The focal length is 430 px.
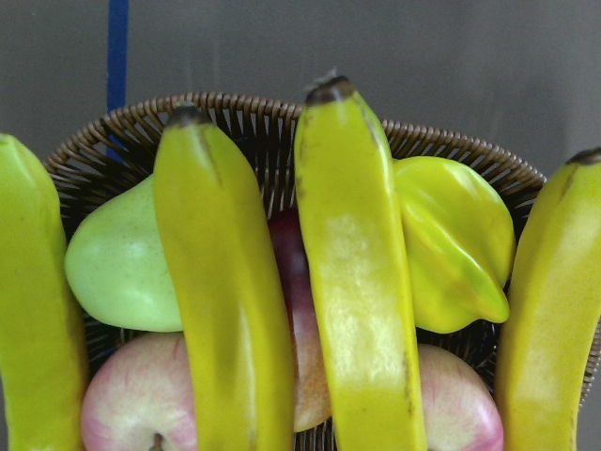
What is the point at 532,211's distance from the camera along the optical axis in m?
0.19

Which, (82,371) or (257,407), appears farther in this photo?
(82,371)

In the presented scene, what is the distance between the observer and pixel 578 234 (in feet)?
0.56

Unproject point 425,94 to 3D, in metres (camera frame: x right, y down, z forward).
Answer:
(0.067, -0.070, 0.234)

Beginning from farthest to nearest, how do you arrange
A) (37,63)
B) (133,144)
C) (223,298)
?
(37,63) > (133,144) > (223,298)

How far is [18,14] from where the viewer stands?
222 mm

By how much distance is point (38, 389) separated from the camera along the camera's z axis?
0.20m

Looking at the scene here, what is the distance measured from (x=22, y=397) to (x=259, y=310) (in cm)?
12.8

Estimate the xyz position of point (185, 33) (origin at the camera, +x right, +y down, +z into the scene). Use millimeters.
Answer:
(-60, -99, 225)

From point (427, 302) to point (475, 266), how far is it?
3.1 centimetres

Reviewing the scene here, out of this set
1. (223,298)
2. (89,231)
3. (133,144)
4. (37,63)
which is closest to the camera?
(223,298)

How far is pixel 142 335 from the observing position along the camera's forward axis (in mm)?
218

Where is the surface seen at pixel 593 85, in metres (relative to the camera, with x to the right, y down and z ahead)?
(0.159, -0.075, 0.233)

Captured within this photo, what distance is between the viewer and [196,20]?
224 millimetres

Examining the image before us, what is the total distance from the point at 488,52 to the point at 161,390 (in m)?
0.23

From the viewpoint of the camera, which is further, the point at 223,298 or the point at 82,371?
the point at 82,371

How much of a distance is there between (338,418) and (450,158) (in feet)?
0.41

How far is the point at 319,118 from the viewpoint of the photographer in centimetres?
13.6

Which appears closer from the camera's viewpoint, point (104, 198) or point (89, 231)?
point (89, 231)

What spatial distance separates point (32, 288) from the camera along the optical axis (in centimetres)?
18.6

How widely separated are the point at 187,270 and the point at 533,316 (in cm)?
15.2

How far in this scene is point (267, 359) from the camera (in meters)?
0.16

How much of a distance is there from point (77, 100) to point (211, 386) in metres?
0.17
